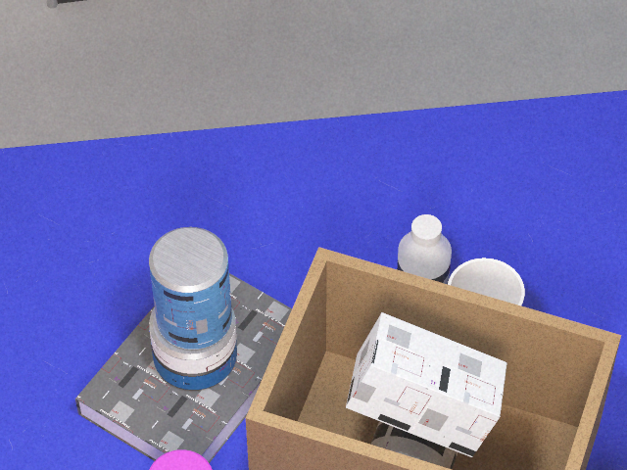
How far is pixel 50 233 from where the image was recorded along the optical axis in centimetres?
207.8

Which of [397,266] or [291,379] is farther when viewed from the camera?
[397,266]

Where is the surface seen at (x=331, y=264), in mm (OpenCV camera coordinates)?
(17, 29, 1855)

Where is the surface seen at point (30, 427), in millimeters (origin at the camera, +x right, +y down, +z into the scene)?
(-284, 194, 1943)

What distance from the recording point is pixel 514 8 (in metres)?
3.32

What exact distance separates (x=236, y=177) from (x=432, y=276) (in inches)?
11.42

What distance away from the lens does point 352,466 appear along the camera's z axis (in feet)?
5.77

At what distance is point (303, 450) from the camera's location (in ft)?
5.79

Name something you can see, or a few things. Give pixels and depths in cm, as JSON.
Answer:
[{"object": "box", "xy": [427, 385], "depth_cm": 172.8}]

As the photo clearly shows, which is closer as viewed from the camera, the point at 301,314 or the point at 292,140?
the point at 301,314

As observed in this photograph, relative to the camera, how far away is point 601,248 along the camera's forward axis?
2.06 metres

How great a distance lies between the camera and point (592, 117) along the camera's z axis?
2166mm

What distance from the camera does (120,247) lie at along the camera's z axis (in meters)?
2.07

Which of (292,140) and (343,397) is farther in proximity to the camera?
(292,140)

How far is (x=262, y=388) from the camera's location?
177.2 cm

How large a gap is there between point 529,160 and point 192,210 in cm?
37.6

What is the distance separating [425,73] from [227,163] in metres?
1.16

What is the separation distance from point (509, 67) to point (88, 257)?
1348mm
